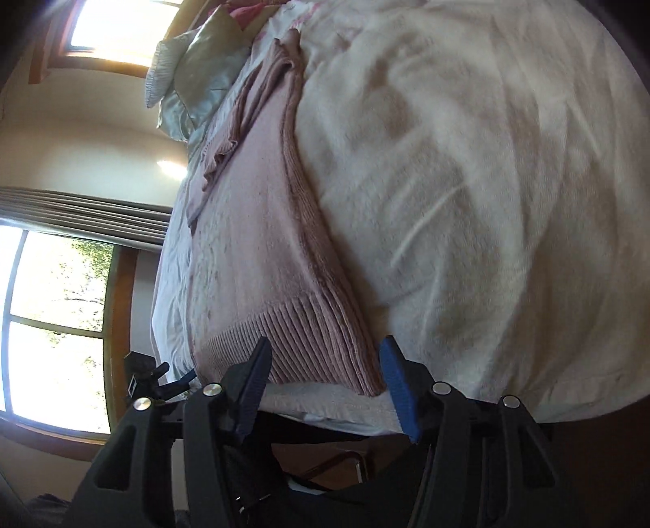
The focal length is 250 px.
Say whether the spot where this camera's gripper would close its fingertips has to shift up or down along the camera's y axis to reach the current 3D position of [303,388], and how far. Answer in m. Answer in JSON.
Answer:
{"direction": "down", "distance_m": 0.079}

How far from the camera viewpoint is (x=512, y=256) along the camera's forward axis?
0.085 metres

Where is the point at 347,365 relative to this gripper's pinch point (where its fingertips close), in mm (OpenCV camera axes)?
(16, 25, 34)

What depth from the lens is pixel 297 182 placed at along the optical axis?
18.0 cm

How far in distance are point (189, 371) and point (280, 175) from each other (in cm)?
48.3

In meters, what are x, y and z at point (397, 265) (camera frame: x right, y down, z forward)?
(0.042, -0.006, 0.135)

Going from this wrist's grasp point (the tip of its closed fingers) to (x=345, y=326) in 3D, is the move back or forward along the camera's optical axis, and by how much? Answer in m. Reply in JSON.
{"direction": "forward", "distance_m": 0.030}

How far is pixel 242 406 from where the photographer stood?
0.068 meters

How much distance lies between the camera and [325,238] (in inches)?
6.43

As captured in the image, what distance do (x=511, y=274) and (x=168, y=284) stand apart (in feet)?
2.898

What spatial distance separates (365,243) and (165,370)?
510 millimetres

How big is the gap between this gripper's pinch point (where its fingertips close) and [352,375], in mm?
49

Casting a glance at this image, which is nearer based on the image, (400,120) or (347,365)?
(400,120)

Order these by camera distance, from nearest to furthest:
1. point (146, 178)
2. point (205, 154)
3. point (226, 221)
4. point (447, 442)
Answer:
point (447, 442) < point (226, 221) < point (205, 154) < point (146, 178)

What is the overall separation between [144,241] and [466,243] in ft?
5.794

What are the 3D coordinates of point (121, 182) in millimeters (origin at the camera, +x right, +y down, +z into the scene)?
(-1571, -732, 1363)

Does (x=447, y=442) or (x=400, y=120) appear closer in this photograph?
(x=447, y=442)

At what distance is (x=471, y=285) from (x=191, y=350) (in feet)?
1.616

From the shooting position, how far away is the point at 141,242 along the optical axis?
4.322ft

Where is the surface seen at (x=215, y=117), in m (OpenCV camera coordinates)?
(-0.385, -0.570, 0.703)

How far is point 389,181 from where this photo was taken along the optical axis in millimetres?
131

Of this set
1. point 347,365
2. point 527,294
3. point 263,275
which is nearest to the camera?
point 527,294

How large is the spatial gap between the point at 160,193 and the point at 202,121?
107.1 centimetres

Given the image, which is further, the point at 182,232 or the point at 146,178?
the point at 146,178

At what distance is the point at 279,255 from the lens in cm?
19.5

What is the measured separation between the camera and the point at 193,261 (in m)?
0.475

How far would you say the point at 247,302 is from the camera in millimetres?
247
